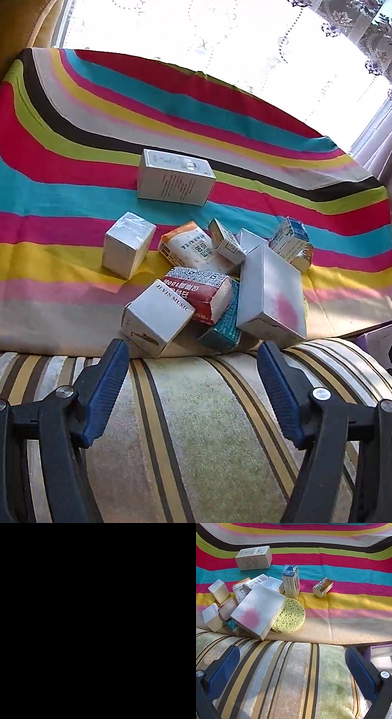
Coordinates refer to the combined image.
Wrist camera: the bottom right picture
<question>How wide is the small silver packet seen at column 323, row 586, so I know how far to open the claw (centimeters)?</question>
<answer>2.9 centimeters.</answer>
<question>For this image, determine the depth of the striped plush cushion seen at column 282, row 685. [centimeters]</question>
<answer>13.4 centimeters.</answer>
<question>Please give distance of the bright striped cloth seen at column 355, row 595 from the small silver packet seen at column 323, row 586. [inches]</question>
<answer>3.5 inches.</answer>
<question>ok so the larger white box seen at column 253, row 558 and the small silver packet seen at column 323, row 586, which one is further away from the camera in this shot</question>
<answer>The larger white box.</answer>
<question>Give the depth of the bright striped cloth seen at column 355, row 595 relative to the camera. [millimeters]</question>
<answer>297 millimeters.</answer>
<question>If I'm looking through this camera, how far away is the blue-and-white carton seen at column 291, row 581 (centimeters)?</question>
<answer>25.0 centimeters.</answer>
